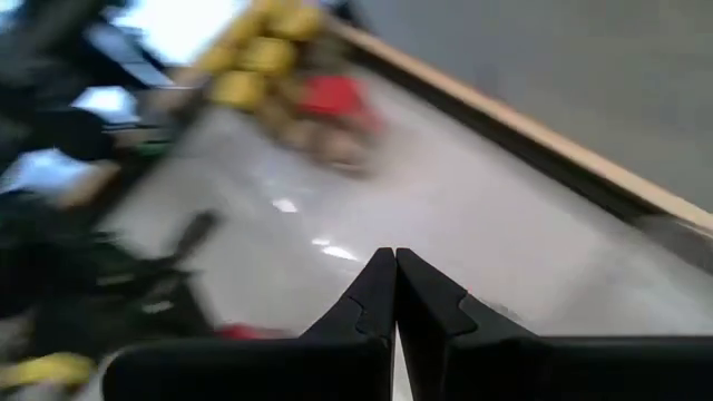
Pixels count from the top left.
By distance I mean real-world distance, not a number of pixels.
Query: need distance the point at (427, 166) to the point at (562, 292)
Reply in plain English.
Result: The 3D distance between the point at (427, 166) and the point at (562, 292) comes to 18.7 cm.
Query: How far does the point at (460, 283) lie from the point of view of this shot? Reply in plain English.
Result: Seen from the camera, the point at (460, 283) lies at a depth of 35.5 cm.
Query: From where this photo was taken, how far away is the point at (469, 172)? Reply in plain English.
Result: Looking through the camera, the point at (469, 172) is about 39.5 cm away.
